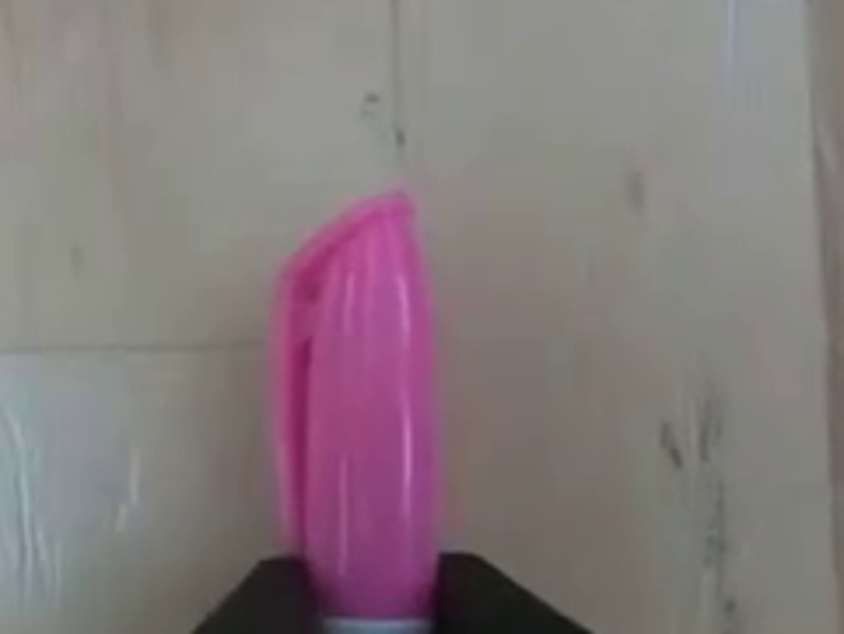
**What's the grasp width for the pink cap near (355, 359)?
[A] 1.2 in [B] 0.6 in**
[B]

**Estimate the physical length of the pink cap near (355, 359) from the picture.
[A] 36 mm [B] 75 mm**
[A]

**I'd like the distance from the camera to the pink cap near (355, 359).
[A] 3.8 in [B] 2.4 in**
[A]

